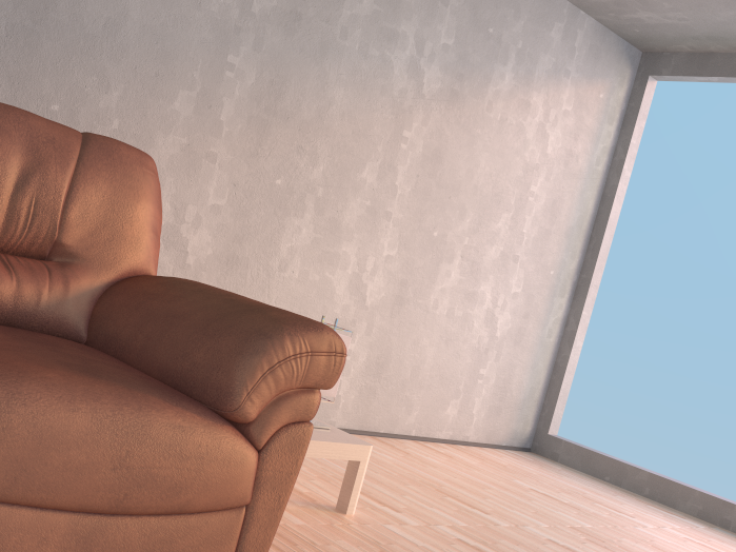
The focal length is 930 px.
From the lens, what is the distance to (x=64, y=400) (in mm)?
1624

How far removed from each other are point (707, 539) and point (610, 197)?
2116 millimetres

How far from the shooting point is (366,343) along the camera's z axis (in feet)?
15.0

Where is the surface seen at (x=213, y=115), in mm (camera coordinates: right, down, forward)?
(-622, -644, 3747)

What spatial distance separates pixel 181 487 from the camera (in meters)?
1.79

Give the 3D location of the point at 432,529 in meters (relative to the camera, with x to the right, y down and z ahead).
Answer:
(0.22, 0.86, 3.17)

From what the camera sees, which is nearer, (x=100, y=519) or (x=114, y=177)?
(x=100, y=519)

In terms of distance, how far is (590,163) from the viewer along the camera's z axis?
5.55 metres

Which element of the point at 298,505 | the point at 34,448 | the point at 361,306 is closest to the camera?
the point at 34,448

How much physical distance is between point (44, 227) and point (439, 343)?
297 cm

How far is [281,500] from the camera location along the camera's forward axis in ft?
6.57

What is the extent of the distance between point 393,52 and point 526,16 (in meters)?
0.97

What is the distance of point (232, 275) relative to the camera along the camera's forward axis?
3950 mm

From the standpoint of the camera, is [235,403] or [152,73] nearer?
[235,403]

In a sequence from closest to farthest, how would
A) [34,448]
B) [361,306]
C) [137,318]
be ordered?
[34,448], [137,318], [361,306]

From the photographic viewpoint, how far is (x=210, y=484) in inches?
72.3

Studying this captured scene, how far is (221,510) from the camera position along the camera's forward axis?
1.91 m

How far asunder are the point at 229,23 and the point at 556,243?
2532mm

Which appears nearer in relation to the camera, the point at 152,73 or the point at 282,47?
the point at 152,73

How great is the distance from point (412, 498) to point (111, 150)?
182cm

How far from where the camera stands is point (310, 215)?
4182mm

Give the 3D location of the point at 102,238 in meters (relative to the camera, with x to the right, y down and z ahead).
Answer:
(-0.68, -0.10, 2.37)

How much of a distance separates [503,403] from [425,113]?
5.98 ft
